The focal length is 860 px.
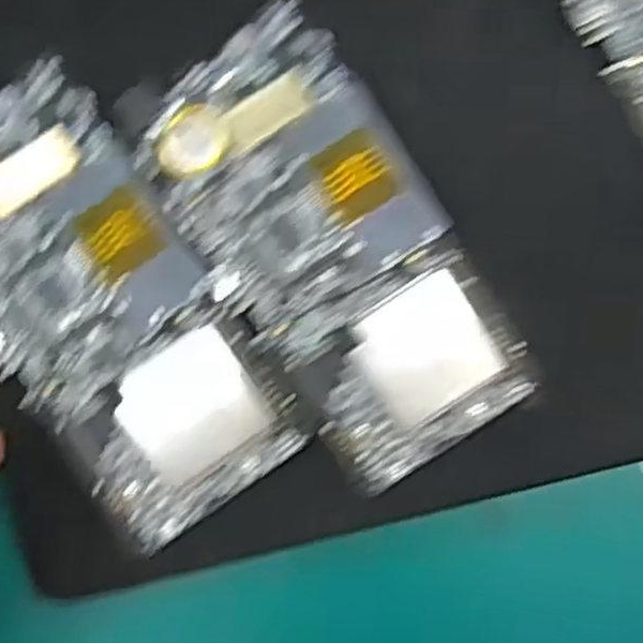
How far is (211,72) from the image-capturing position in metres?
0.286

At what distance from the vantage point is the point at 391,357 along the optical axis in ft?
0.932

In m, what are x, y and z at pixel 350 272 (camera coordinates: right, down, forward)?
(0.010, -0.016, 0.288)

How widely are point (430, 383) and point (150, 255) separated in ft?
0.335

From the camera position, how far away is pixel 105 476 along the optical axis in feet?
0.934

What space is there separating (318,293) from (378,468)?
0.062 metres

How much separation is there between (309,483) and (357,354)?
0.047 meters

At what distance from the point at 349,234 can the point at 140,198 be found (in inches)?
2.78

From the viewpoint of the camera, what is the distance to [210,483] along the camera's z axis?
0.940 feet

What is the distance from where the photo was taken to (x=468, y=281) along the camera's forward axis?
286 millimetres

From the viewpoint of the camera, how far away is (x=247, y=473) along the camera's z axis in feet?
0.941

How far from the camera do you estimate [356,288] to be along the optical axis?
289mm

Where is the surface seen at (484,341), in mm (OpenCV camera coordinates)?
(54, 7, 286)

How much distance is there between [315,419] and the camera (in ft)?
0.944

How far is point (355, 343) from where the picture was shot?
0.285m

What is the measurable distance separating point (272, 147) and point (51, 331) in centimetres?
9.6

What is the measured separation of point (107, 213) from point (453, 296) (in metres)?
0.118

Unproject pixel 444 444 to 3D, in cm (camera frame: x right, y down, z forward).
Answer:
(4.1, 4.1, 28.9)
